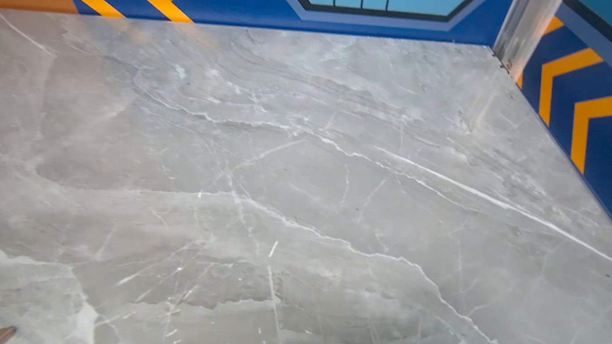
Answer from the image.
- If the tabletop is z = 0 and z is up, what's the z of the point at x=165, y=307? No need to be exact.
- It's 0.00m up.
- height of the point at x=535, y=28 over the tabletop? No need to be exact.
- Its height is 0.03m.
